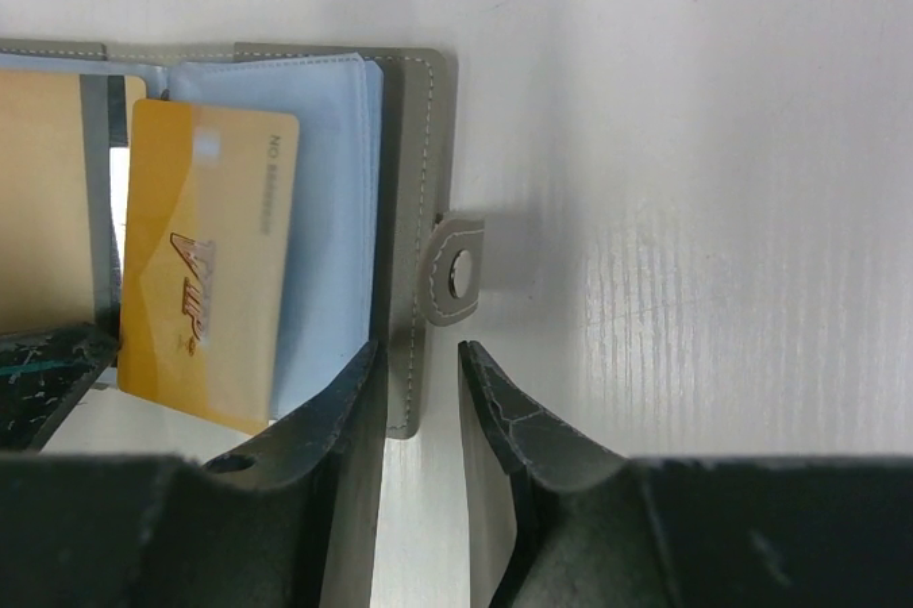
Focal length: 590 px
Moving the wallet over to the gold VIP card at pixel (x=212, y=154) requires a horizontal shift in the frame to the left.
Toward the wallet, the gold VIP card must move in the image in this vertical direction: down.
